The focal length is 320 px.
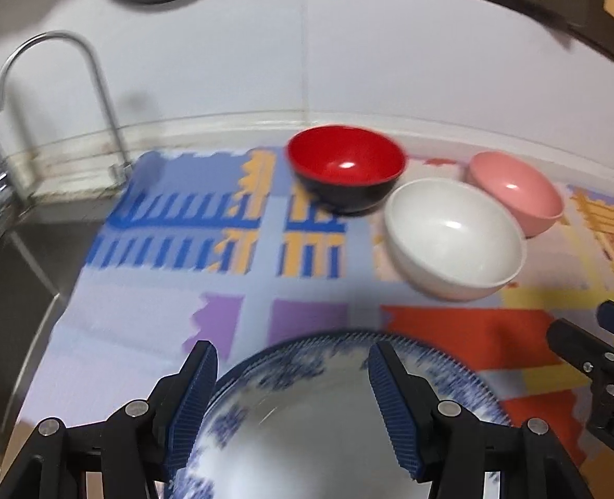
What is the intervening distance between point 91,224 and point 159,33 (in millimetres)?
267

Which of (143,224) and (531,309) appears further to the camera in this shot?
(143,224)

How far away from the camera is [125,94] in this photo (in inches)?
14.27

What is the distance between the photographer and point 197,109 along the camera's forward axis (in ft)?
1.27

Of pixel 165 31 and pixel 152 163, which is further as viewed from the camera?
pixel 152 163

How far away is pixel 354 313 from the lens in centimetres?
25.1

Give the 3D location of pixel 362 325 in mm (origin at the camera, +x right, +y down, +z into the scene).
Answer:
(44, 59, 243)

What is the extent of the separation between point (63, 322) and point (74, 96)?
0.35m

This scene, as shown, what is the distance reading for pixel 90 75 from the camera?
1.090 feet

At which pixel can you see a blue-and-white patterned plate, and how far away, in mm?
(312, 459), 167 mm

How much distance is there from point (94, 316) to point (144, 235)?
4.28 inches

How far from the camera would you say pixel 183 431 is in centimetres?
6.9

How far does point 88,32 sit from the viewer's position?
0.28m

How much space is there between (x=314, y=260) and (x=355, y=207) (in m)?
0.06

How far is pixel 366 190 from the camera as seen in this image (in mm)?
274

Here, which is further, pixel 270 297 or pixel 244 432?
pixel 270 297

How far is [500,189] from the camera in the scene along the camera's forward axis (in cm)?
34.7

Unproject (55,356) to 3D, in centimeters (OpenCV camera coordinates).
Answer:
(-22.7, 9.5, 21.2)
